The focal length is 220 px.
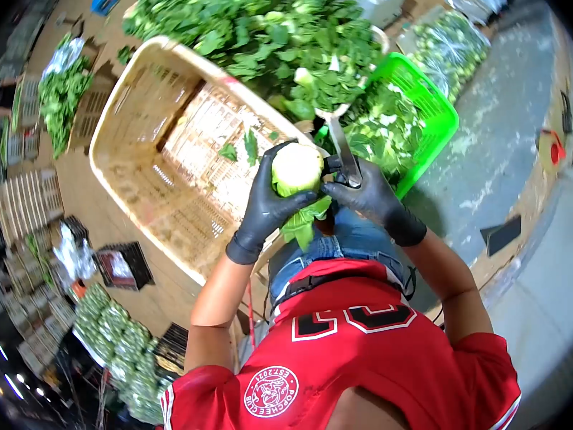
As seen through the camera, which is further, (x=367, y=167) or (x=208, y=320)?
(x=208, y=320)

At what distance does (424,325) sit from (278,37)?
28.44 inches

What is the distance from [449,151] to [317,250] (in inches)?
37.60

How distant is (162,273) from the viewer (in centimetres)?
173.9

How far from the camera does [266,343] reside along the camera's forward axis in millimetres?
218

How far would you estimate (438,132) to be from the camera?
866 mm

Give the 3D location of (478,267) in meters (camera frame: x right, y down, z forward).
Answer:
(0.566, 0.153, 0.448)

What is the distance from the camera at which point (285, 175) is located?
264 mm

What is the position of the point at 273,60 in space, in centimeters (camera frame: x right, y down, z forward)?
(-3.9, -47.1, 55.0)

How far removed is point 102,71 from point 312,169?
211.2 cm

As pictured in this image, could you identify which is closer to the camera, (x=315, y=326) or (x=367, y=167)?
(x=315, y=326)

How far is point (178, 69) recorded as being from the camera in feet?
1.93

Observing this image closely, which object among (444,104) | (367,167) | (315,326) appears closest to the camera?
(315,326)

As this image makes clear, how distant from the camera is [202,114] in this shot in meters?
0.76

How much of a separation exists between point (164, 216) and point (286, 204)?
1.747 ft

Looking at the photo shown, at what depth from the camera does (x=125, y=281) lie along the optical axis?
153.7 centimetres

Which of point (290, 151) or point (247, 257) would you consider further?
point (247, 257)

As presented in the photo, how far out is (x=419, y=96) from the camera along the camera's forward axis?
93.8cm

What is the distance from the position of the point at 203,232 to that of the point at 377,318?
655mm

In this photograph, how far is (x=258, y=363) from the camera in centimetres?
20.5

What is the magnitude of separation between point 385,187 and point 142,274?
6.161 feet

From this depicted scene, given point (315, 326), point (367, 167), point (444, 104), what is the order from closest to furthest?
point (315, 326) → point (367, 167) → point (444, 104)

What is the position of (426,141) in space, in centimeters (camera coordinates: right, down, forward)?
(74.4, -39.0, 95.5)
